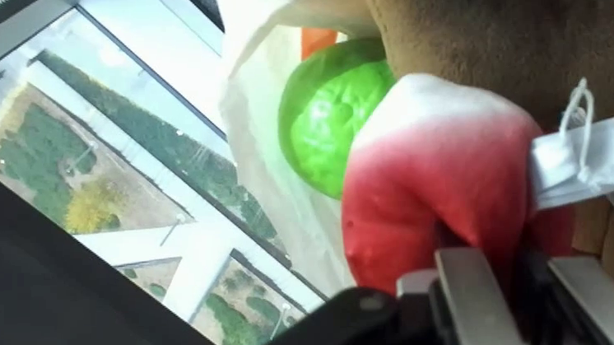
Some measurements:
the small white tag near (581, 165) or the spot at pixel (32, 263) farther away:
The spot at pixel (32, 263).
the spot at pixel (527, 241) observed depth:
15 cm.
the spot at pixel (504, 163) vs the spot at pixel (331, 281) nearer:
The spot at pixel (504, 163).
